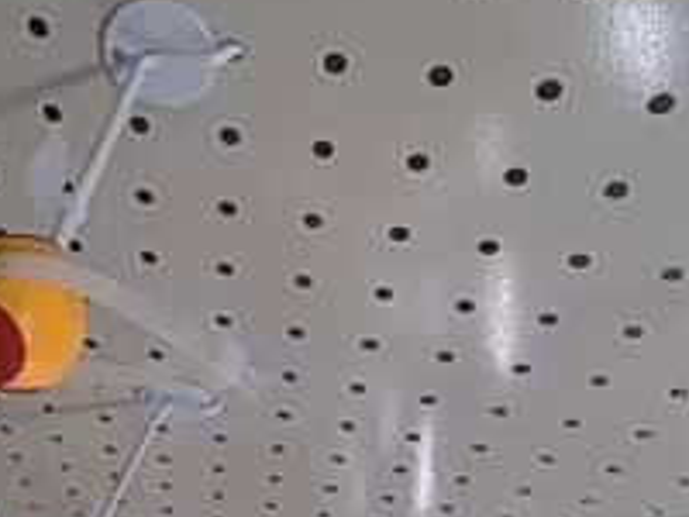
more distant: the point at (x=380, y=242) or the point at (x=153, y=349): The point at (x=153, y=349)
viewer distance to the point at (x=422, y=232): 10.0 inches
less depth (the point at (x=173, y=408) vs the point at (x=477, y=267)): The point at (x=477, y=267)
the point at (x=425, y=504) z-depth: 14.8 inches
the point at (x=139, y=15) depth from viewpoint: 8.1 inches
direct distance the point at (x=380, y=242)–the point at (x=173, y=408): 5.4 inches
